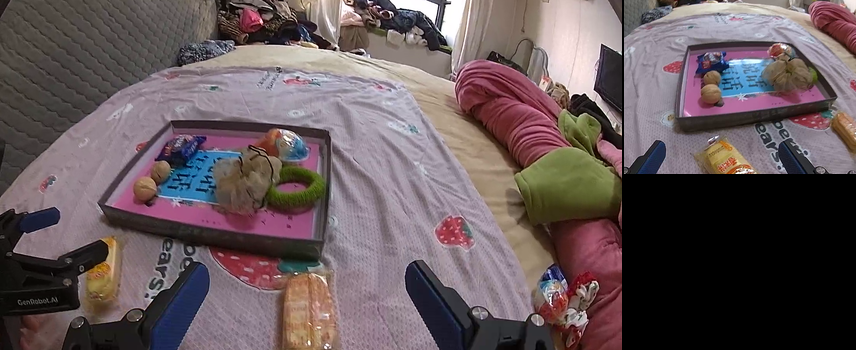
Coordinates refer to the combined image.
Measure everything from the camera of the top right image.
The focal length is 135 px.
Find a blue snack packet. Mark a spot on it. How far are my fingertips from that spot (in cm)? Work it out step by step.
Where the fingertips would meet: at (723, 137), depth ≈ 13.1 cm
Blue snack packet: at (711, 61), depth ≈ 27.6 cm
Ahead = object depth - fingertip depth = 27.6 - 13.1 = 14.5 cm
Right of the fingertips ≈ -2.5 cm
Down from the fingertips ≈ -12.2 cm
Straight-line distance = √(ahead² + right² + down²) = √(14.5² + (-2.5)² + (-12.2)²) = 19.1 cm
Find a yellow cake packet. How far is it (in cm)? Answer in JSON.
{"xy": [735, 173], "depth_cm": 13.0}
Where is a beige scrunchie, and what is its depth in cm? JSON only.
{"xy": [788, 75], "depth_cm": 22.4}
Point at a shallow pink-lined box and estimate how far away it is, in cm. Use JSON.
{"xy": [690, 123], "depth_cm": 18.9}
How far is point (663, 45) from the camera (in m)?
0.390
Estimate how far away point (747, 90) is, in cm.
25.2
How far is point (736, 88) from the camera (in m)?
0.256
